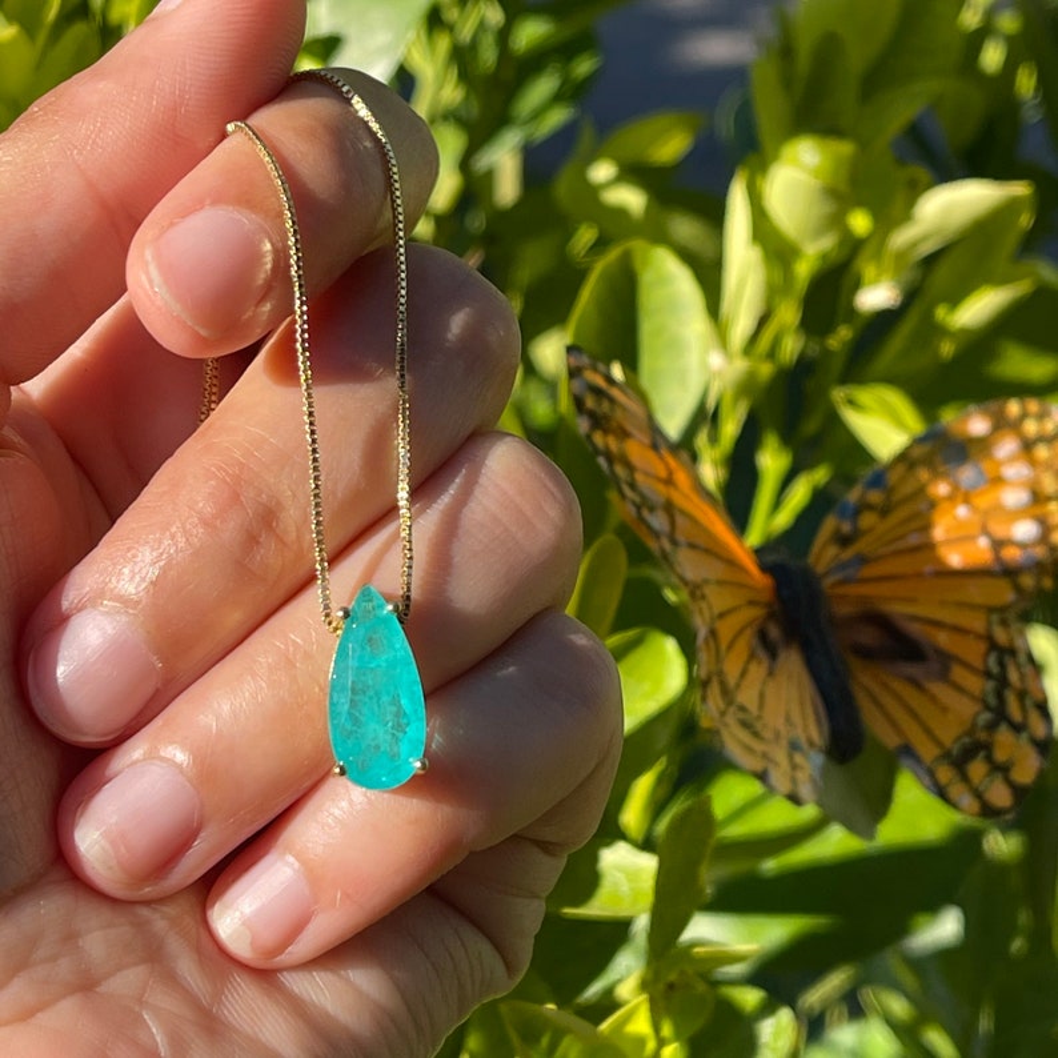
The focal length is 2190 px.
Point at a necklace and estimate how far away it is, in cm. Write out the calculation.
Position in the image: (371, 620)
Endpoints: (312, 71), (381, 785)
Size in the image = √((381 − 312)² + (785 − 71)²) = 717 px
True size ≈ 5.7 cm
Distance from the camera = focal length × true size / size in the image = 2190 × 5.7 / 717 = 17.4 cm
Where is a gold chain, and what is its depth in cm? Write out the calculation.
Position in the image: (304, 351)
Endpoints: (320, 71), (340, 630)
Size in the image = √((340 − 320)² + (630 − 71)²) = 559 px
True size ≈ 4.7 cm
Distance from the camera = focal length × true size / size in the image = 2190 × 4.7 / 559 = 18.4 cm
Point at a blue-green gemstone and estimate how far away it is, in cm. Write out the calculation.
Position in the image: (376, 698)
Endpoints: (368, 584), (381, 789)
Size in the image = √((381 − 368)² + (789 − 584)²) = 205 px
True size ≈ 1.6 cm
Distance from the camera = focal length × true size / size in the image = 2190 × 1.6 / 205 = 17.1 cm
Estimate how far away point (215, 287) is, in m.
0.175
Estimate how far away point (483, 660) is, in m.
0.189
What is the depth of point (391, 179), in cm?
19.1
